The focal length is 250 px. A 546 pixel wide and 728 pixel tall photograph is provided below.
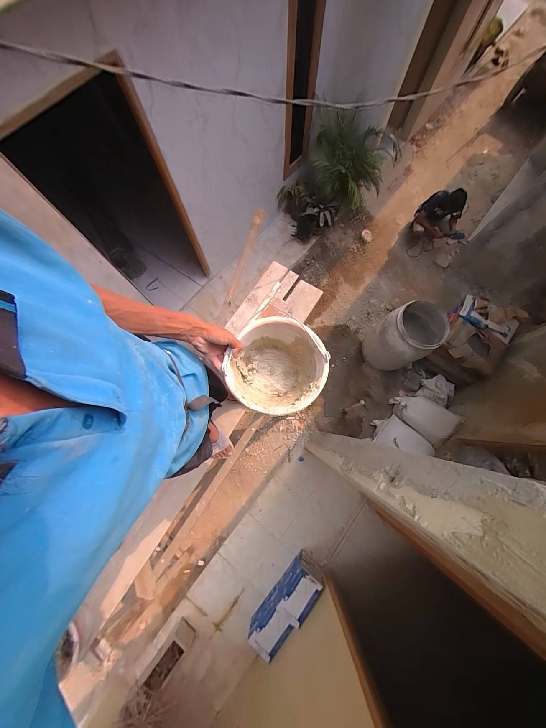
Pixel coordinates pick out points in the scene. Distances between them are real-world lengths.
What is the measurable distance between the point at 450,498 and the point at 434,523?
0.074 meters

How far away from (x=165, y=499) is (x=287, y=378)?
1057mm

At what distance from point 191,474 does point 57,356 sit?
129.4cm

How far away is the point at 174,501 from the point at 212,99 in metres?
2.841

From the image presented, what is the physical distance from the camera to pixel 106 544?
0.698 feet

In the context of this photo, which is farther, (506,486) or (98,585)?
(98,585)

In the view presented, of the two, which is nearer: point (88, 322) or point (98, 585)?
point (88, 322)

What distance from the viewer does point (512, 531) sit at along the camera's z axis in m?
0.452

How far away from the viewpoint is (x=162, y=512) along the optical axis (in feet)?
4.268

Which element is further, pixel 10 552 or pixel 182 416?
pixel 182 416

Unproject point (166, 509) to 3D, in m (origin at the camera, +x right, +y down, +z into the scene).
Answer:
(-0.555, 0.760, 1.302)

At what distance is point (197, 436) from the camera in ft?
1.801

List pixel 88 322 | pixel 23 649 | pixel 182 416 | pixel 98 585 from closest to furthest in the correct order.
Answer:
1. pixel 23 649
2. pixel 88 322
3. pixel 182 416
4. pixel 98 585

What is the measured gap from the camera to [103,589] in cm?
121.3

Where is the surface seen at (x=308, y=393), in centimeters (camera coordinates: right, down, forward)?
(8.5, 7.1, 60.1)

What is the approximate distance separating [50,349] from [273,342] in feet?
1.890

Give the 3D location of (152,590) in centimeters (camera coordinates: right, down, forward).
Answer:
(-81.9, 154.0, 169.5)

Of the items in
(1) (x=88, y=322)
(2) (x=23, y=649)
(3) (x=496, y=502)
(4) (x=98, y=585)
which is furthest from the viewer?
(4) (x=98, y=585)

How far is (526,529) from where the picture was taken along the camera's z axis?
1.425ft

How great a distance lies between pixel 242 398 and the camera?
1.900ft

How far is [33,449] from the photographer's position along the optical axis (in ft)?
0.527

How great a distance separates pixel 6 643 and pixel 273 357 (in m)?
0.677

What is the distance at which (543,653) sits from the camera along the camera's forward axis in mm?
1097
